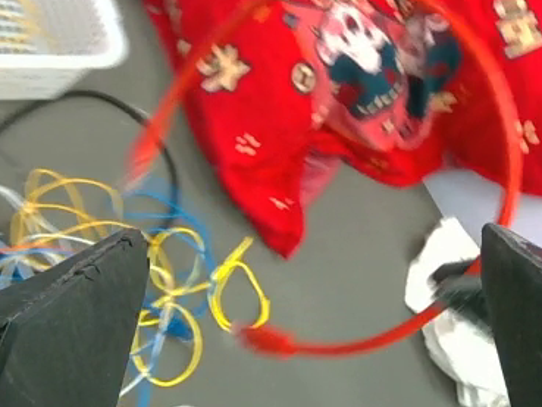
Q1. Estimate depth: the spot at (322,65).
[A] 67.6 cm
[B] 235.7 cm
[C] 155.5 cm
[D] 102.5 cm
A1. [A] 67.6 cm

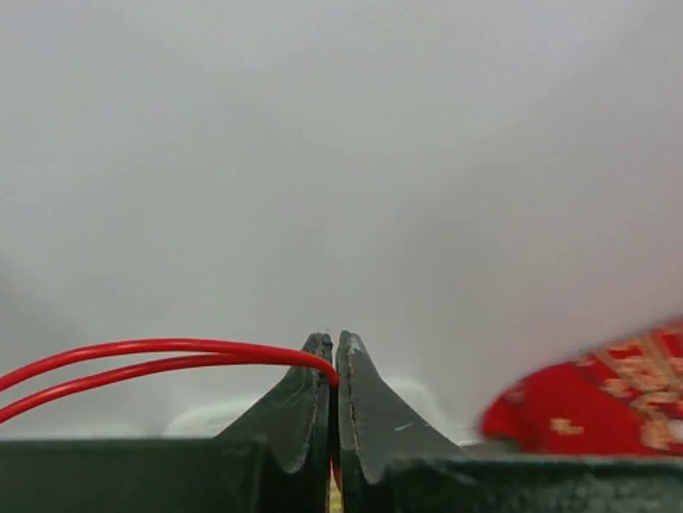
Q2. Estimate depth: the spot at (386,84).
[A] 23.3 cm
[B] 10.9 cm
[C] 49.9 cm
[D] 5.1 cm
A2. [C] 49.9 cm

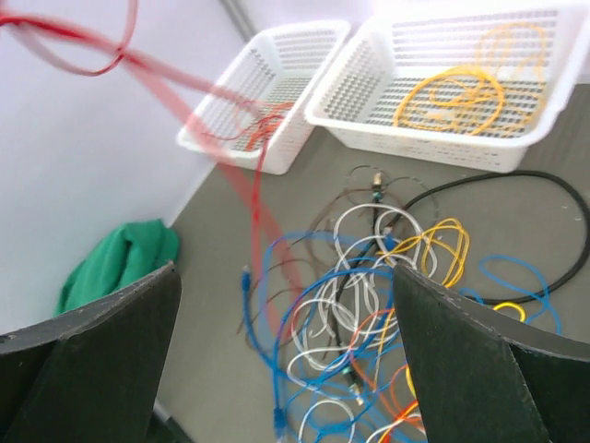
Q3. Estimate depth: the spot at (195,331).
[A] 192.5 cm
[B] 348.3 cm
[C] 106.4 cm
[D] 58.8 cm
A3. [D] 58.8 cm

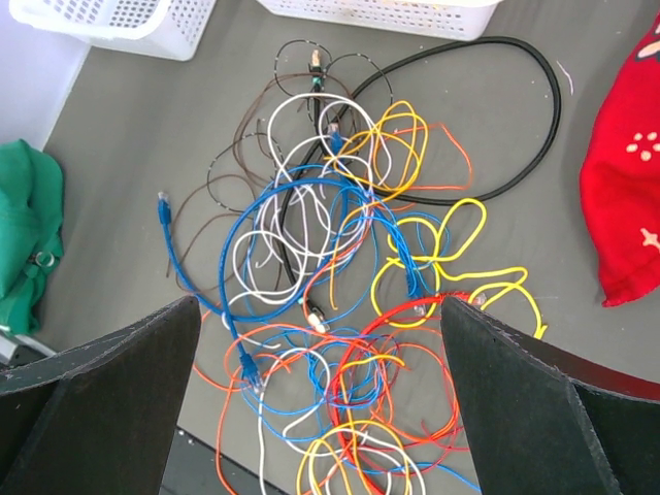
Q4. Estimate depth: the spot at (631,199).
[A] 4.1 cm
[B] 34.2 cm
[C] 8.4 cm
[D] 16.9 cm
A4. [B] 34.2 cm

